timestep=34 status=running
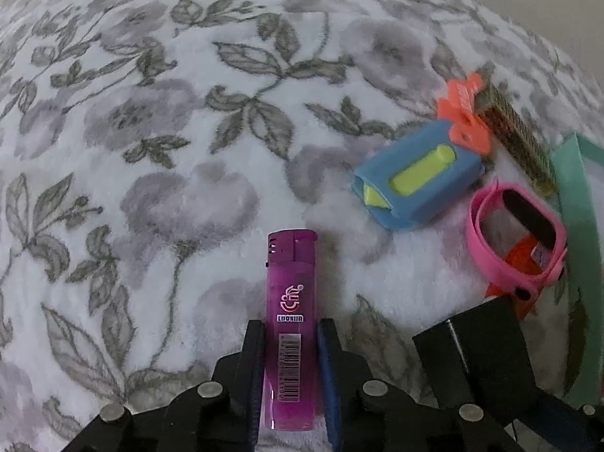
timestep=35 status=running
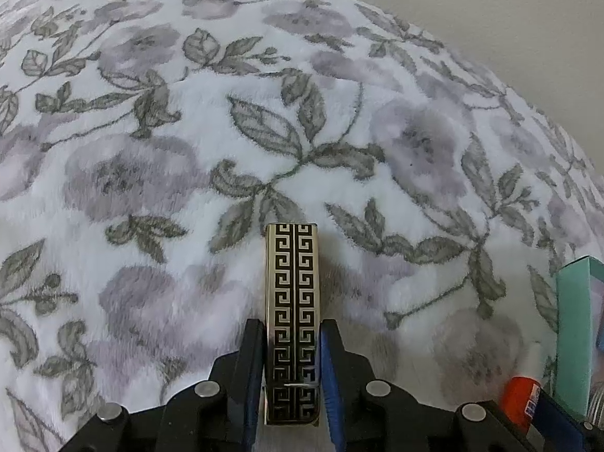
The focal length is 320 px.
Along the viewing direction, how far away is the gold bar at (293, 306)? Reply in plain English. Around 4.6 inches.
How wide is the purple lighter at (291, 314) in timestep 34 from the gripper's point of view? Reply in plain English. Probably around 0.7 inches.
